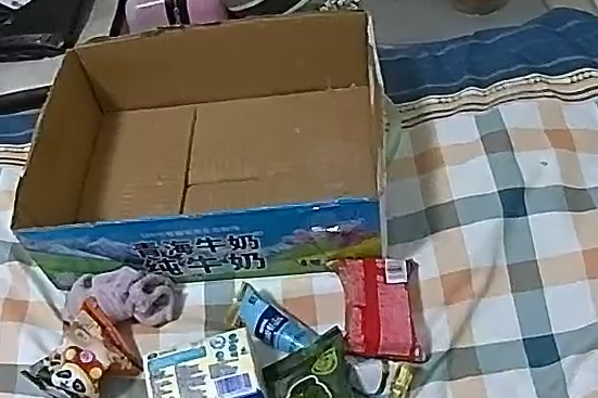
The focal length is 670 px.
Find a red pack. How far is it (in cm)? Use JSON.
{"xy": [382, 308], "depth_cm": 55.5}
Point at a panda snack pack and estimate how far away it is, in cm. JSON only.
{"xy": [73, 371], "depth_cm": 50.4}
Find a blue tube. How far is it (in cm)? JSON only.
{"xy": [274, 328], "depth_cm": 55.6}
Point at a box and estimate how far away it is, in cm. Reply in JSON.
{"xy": [202, 148], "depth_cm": 69.7}
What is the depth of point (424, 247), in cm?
61.1
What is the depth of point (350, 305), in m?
0.559
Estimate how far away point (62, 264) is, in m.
0.557
